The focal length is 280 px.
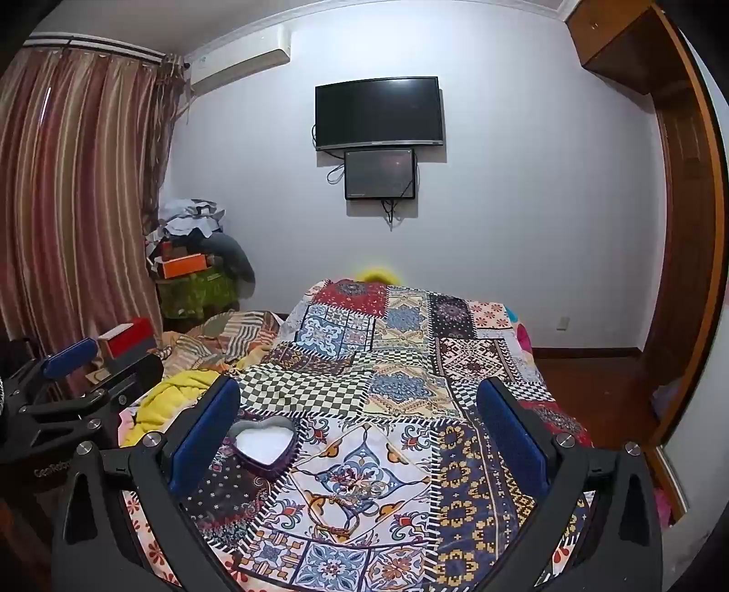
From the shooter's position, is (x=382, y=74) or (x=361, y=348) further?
(x=382, y=74)

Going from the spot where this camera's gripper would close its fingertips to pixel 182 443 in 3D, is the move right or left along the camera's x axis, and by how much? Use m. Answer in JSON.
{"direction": "left", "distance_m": 0.053}

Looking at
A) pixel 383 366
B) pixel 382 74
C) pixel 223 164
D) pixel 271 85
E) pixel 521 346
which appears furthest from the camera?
pixel 223 164

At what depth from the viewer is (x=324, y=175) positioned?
1576 mm

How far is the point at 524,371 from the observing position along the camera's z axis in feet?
2.039

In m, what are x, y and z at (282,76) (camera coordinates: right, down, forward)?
(-0.487, -1.512, 1.407)

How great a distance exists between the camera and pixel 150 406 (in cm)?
49.7

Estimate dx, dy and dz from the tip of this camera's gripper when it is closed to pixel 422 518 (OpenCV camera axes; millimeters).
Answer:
(72, 197, 101)

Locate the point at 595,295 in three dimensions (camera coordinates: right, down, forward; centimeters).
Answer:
(160.0, -3.5, 136.8)

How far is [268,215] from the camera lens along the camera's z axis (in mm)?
1736

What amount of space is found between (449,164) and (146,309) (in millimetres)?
2116

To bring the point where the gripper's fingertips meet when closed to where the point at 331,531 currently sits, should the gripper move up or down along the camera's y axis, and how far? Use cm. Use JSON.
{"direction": "down", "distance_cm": 22.3}

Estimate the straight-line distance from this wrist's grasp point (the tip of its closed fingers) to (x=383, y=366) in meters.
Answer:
0.501

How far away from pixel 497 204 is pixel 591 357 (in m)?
1.332

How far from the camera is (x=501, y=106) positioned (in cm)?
118.3

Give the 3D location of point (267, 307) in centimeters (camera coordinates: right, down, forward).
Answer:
(-63.2, 4.8, 196.8)

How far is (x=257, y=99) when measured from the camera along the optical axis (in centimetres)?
149.3

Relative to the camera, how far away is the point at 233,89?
1.500 meters

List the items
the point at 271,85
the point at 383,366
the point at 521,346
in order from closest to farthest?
the point at 383,366
the point at 521,346
the point at 271,85

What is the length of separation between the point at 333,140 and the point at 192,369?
4.522ft

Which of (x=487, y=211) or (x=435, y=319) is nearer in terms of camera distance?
(x=435, y=319)

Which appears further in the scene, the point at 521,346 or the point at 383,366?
the point at 521,346

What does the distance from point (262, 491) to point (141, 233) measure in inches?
78.01

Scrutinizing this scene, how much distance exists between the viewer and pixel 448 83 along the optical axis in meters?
1.217

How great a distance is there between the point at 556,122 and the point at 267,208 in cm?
195.0

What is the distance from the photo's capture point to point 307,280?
71.75 inches

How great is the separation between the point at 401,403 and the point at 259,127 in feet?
6.186
